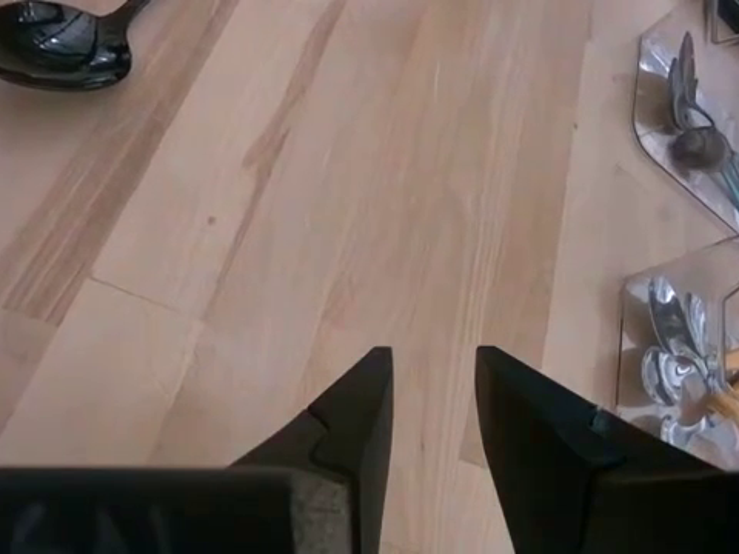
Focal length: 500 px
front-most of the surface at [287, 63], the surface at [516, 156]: the surface at [287, 63]
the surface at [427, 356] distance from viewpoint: 25.4 centimeters
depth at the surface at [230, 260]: 21.6 centimeters
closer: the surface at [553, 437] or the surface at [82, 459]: the surface at [553, 437]
